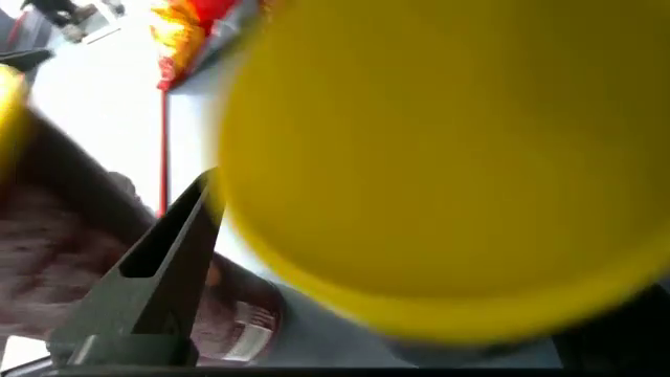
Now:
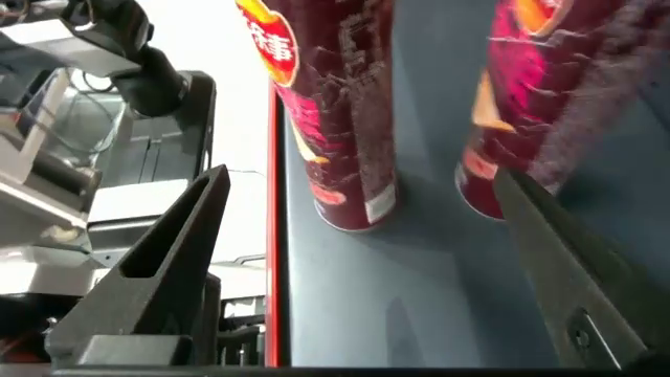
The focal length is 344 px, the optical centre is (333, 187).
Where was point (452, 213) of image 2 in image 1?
[336, 326]
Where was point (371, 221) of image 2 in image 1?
[248, 358]
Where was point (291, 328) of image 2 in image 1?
out of view
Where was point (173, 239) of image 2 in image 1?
on the gripper
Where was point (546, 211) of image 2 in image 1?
on the gripper
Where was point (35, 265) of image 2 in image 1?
out of view
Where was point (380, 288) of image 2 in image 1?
out of view
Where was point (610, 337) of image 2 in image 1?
on the gripper
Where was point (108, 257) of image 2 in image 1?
out of view
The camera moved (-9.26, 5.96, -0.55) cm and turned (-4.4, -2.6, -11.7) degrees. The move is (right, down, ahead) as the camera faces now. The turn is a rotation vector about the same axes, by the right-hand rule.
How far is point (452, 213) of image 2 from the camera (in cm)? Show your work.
Match in image 1: (336, 326)
Lens distortion: small
With the camera's turn undone = (336, 326) rotated by (4.4, 2.6, 11.7) degrees = (326, 296)
Disparity in x = 326 - 452 = -126 px
Pixels from centre = 326 - 333 = -7 px
Depth = (focal length * move right - pixels from centre * move ahead) / disparity = (344 * (-9.26) - (-7) * (-0.55)) / (-126) = (-3185.44 - 3.85) / (-126) = -3189.29 / (-126) = 25.3 cm
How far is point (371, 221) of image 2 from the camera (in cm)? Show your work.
Match in image 1: (248, 358)
Lens distortion: small
With the camera's turn undone = (248, 358) rotated by (4.4, 2.6, 11.7) degrees = (238, 307)
Disparity in x = 238 - 371 = -133 px
Pixels from centre = 238 - 333 = -95 px
Depth = (focal length * move right - pixels from centre * move ahead) / disparity = (344 * (-9.26) - (-95) * (-0.55)) / (-133) = (-3185.44 - 52.25) / (-133) = -3237.69 / (-133) = 24.3 cm
